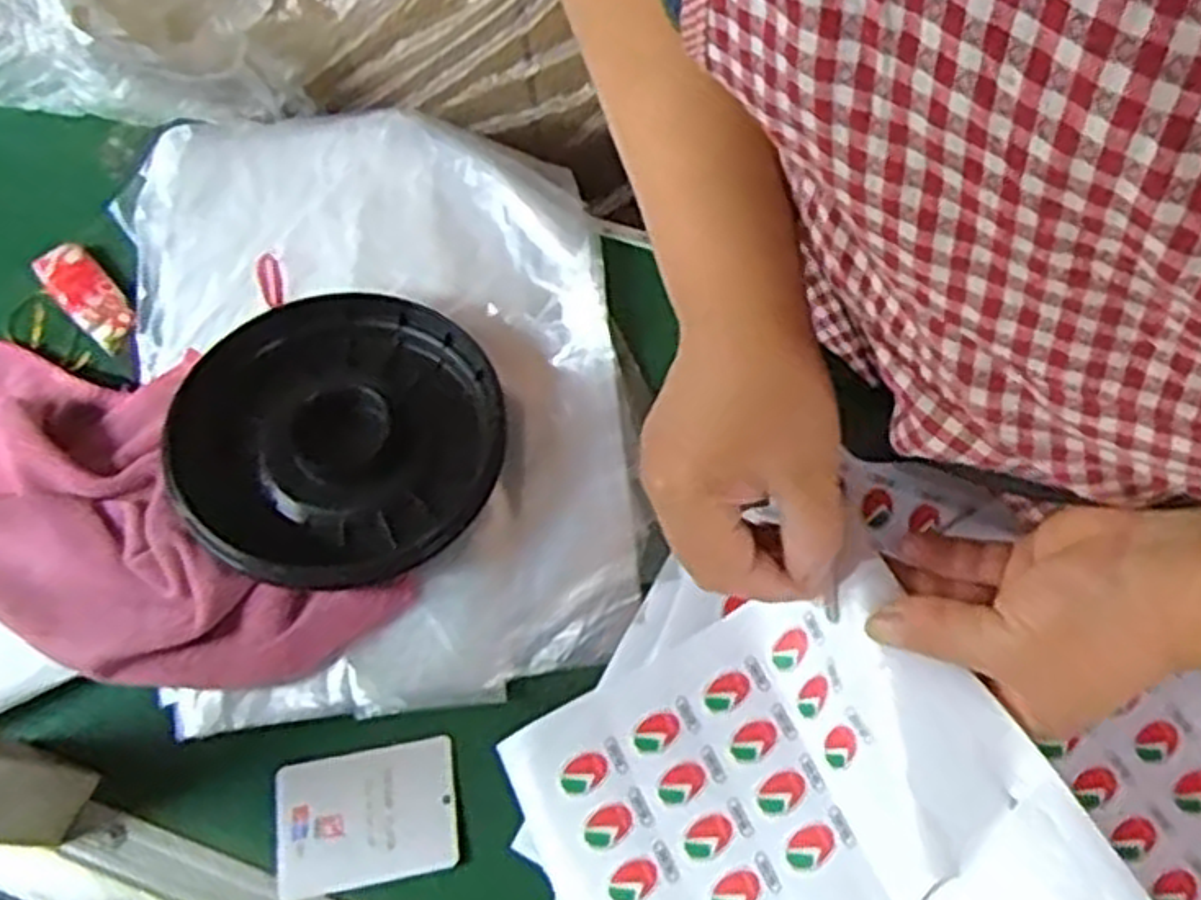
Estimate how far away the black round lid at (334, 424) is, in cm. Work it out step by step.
Endpoints: (162, 441), (508, 441)
True size: about 15.6 cm
Size in pixels = 508 - 162 = 346 px
Focal length: about 1010 px
Depth = focal length * true size / size in pixels = 1010 * 15.6 / 346 = 45.5 cm
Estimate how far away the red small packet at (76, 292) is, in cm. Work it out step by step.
Endpoints: (42, 254), (127, 345)
True size: about 6.4 cm
Size in pixels = sqrt((127 - 42)^2 + (345 - 254)^2) = 125 px
Depth = focal length * true size / size in pixels = 1010 * 6.4 / 125 = 51.7 cm
